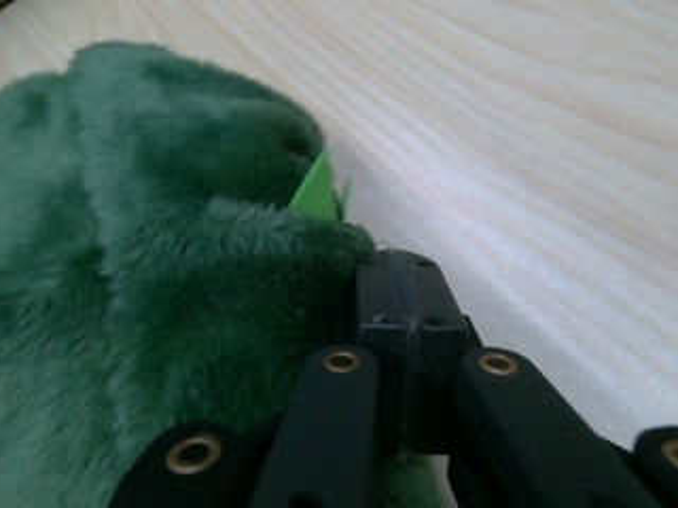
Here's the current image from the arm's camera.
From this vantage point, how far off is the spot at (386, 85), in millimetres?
About 171 mm
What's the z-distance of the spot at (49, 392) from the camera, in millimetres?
About 77 mm
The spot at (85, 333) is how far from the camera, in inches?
About 3.2 in
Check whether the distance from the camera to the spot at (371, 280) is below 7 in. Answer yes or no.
Yes
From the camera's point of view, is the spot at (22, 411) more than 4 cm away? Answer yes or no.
Yes
